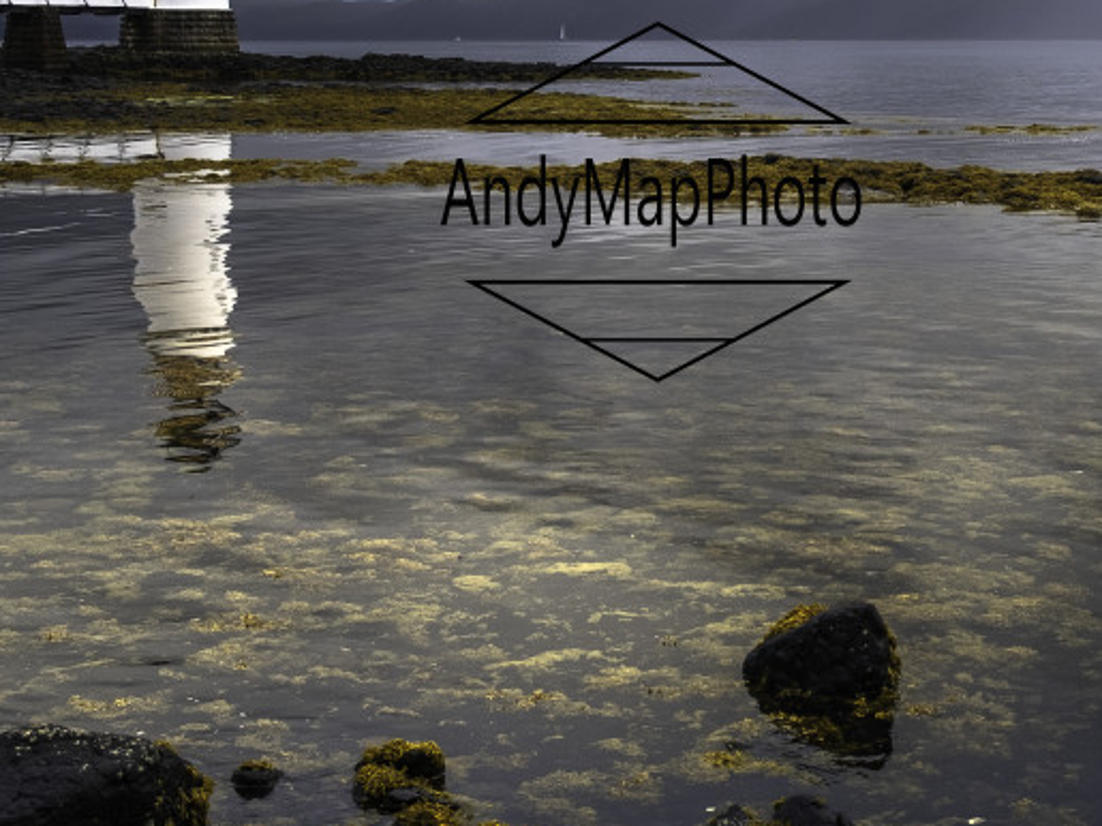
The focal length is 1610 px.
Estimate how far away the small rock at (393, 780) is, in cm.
618.4
